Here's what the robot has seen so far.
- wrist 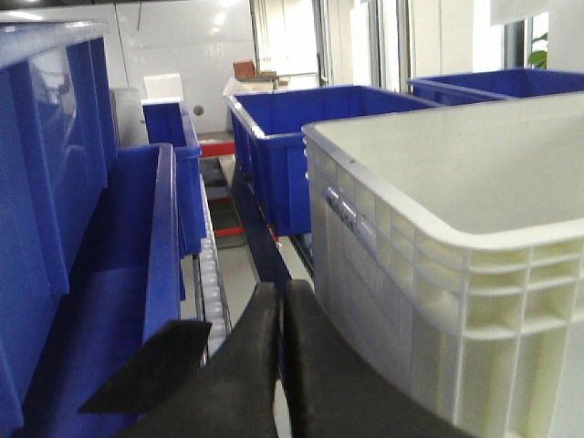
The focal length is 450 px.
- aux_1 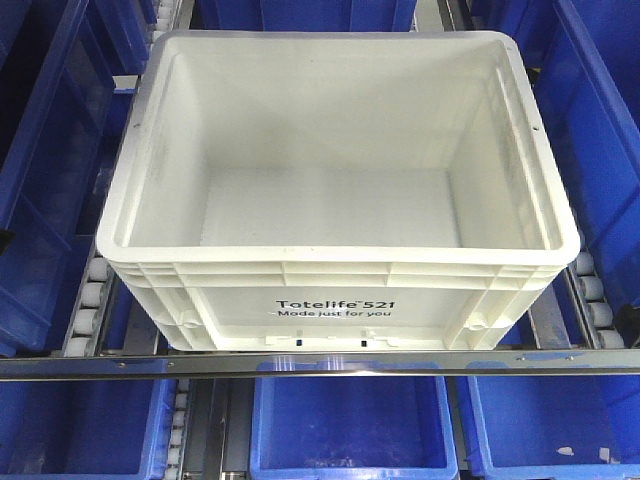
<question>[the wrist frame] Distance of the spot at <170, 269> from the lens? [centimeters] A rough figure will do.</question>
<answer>Looks like 29 centimetres.</answer>
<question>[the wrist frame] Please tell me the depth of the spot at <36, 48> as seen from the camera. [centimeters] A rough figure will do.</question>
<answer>Estimated at 25 centimetres.</answer>
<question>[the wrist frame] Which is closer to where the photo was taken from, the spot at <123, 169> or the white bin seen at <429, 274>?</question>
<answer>That would be the white bin seen at <429, 274>.</answer>
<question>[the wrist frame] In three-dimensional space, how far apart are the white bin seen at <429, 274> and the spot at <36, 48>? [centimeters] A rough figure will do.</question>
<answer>About 24 centimetres.</answer>
